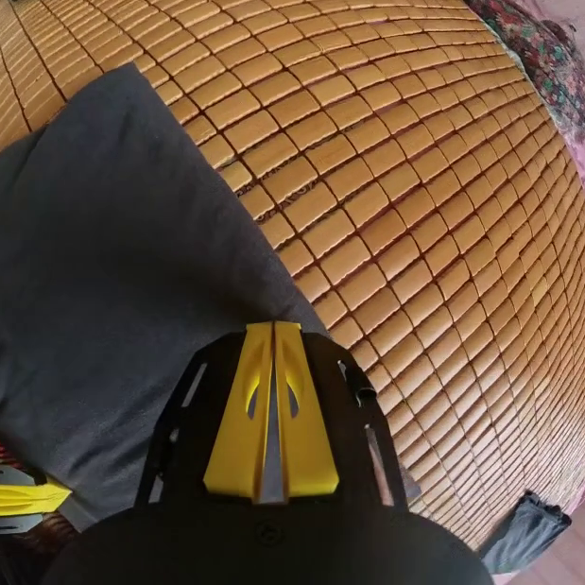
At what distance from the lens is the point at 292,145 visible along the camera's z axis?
0.568ft

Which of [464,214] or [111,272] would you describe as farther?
[464,214]

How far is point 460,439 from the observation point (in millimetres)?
211

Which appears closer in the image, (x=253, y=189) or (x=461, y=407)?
(x=253, y=189)

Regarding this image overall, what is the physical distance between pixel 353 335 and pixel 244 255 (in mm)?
93

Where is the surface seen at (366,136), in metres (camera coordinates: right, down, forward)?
(0.057, -0.119, 0.184)

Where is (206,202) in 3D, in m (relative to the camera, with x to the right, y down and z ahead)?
(-0.053, -0.057, 0.158)

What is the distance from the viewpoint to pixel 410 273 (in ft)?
0.64

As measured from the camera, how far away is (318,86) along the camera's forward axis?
17.4 centimetres

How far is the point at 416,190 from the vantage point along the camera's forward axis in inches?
7.60

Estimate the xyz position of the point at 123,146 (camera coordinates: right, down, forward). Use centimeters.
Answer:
(-11.0, -10.2, 14.3)

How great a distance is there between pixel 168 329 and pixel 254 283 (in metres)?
0.06

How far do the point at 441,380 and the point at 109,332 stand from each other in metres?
0.26

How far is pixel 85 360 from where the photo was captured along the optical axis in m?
0.14

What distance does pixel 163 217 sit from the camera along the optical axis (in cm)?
15.2

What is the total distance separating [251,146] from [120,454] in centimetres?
24.1

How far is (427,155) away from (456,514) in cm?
39.1

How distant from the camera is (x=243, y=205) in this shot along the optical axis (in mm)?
163

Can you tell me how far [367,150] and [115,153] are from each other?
0.18m

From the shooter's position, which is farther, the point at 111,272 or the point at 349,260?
the point at 349,260

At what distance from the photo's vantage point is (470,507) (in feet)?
0.73
